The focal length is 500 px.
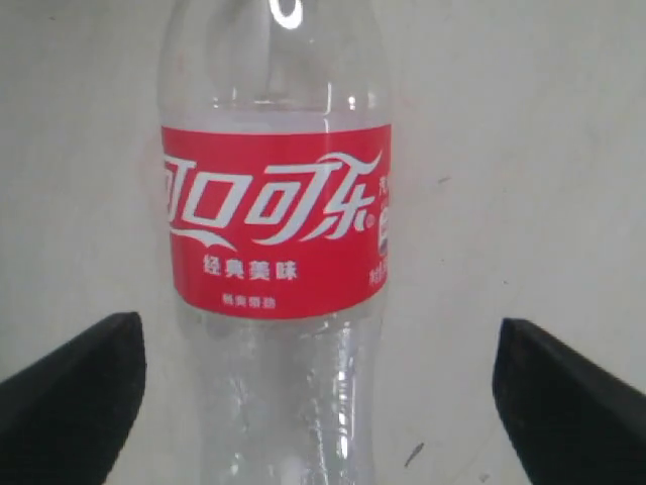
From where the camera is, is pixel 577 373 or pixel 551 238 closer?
pixel 577 373

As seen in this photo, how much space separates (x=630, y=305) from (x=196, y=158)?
169 mm

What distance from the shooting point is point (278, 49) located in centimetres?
16.3

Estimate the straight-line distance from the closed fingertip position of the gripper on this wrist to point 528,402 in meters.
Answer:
0.045

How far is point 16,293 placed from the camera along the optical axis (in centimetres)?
18.5

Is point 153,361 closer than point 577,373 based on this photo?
No

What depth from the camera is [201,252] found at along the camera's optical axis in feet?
0.401

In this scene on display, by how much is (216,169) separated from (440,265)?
101mm

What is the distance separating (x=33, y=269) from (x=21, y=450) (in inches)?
4.99

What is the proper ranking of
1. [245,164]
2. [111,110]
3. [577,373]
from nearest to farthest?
[577,373], [245,164], [111,110]

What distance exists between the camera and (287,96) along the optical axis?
167 mm

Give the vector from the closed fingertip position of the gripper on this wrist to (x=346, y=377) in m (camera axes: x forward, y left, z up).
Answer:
(0.076, -0.008, -0.030)

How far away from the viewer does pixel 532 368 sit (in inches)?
4.05

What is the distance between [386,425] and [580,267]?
0.097 metres

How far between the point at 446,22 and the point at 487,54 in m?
0.017

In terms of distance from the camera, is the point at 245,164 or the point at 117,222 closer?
the point at 245,164

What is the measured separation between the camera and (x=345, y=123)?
0.384 ft

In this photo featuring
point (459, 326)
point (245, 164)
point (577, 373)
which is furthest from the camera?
point (459, 326)

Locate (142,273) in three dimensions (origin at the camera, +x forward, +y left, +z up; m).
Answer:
(0.184, 0.066, -0.020)

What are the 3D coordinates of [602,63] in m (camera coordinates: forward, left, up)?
(0.164, -0.092, 0.051)

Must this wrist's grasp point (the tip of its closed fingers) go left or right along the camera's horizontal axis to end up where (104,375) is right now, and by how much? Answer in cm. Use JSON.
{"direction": "left", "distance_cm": 4.4}

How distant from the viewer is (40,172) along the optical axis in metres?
0.173

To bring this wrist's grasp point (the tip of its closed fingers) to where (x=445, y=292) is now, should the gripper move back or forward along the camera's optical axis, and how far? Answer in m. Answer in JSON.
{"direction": "forward", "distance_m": 0.067}

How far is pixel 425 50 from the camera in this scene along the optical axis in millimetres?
163

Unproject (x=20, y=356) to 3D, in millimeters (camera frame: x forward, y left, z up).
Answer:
(192, 115, -52)

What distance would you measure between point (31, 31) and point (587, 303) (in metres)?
0.215

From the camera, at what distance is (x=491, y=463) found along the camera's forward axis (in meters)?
0.208
